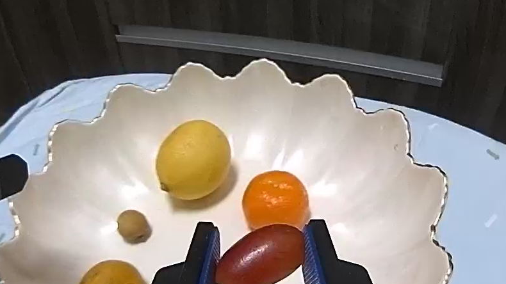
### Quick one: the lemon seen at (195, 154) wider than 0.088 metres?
no

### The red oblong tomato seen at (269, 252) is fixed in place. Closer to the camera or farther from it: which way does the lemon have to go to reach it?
closer

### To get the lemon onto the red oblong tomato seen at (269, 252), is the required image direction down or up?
down

